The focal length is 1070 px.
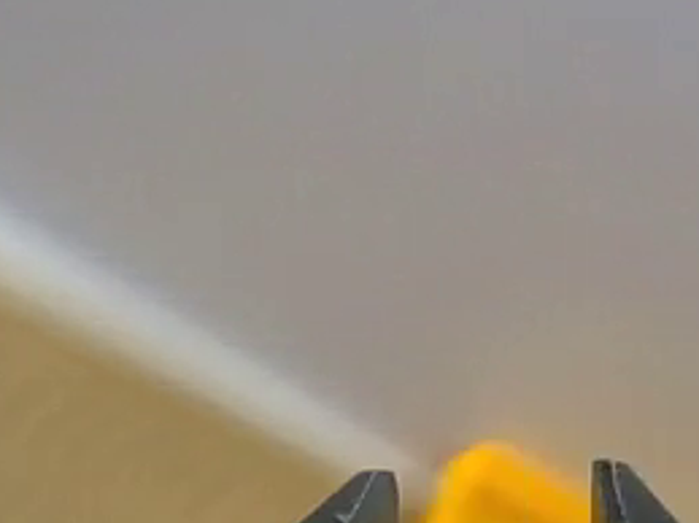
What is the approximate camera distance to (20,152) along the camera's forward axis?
53.7cm

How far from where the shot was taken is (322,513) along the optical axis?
0.408 feet

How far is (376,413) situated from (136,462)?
5.45 inches

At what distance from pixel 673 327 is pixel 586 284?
0.149 feet

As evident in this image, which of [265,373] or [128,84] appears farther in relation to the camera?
[265,373]

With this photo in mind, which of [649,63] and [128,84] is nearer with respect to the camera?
[649,63]

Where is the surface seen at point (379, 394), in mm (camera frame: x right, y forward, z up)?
(17, 582, -73)

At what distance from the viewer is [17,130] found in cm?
52.7

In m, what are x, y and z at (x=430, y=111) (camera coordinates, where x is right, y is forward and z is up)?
(0.034, 0.438, 0.060)

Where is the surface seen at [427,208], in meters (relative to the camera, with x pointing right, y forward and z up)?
(0.035, 0.476, 0.023)

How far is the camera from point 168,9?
0.448m

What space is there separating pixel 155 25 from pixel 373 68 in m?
0.091

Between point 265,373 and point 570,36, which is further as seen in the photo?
point 265,373

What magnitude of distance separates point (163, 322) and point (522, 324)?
20.2 centimetres

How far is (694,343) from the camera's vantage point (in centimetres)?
47.7

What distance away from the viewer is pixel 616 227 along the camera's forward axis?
17.59 inches

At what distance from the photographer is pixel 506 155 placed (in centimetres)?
44.0

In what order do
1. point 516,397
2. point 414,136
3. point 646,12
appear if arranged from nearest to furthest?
1. point 646,12
2. point 414,136
3. point 516,397

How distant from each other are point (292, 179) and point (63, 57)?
0.352 ft

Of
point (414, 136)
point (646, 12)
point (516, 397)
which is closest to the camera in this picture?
point (646, 12)

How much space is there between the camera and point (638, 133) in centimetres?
41.0

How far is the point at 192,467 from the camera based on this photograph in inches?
24.82

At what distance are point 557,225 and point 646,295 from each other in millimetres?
54
